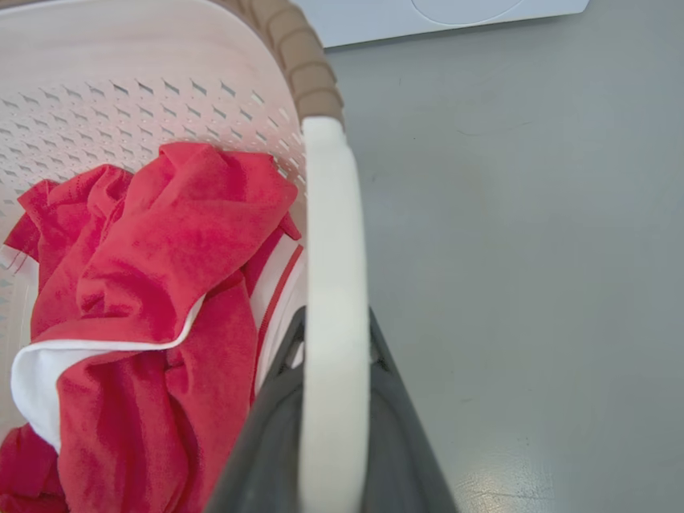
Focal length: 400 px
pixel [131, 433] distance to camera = 158 mm.
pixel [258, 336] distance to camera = 178 mm.
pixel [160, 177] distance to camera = 183 mm.
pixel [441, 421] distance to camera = 373 mm.
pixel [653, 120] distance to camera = 363 mm.
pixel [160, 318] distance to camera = 157 mm.
